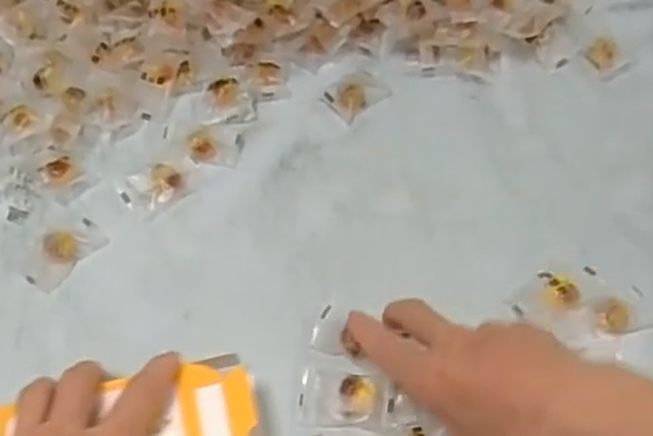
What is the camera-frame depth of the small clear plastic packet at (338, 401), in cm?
43.3
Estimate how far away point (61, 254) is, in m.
0.490
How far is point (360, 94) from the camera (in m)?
0.534
